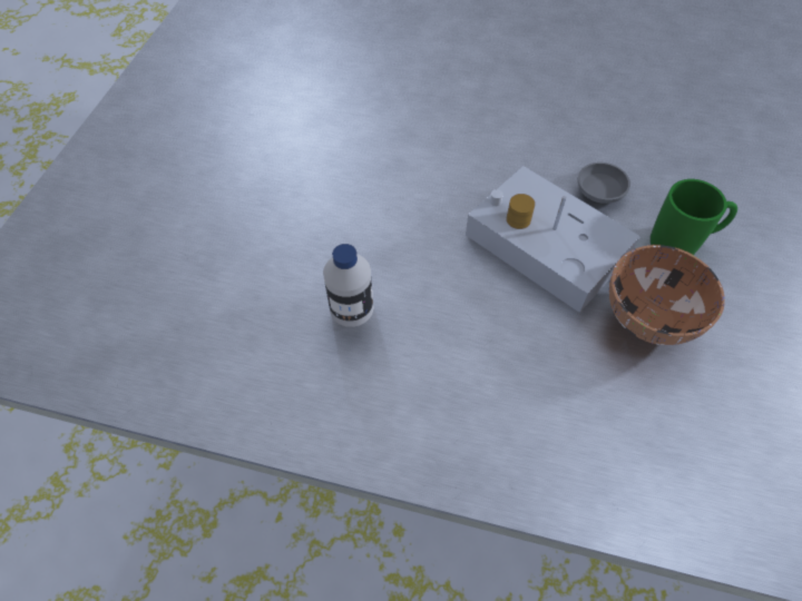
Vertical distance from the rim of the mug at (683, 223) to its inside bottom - 89 mm
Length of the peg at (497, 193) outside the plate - 17 mm
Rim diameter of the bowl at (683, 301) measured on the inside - 133 mm
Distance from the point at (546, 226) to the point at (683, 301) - 209 mm
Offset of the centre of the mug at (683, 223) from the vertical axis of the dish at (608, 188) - 138 mm
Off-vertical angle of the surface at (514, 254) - 0°
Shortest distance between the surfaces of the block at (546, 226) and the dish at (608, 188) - 43 mm
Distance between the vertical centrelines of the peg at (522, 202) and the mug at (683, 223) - 234 mm
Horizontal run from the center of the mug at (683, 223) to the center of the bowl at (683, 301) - 145 mm
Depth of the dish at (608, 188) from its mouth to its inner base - 15 mm
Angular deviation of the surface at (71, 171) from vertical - 90°
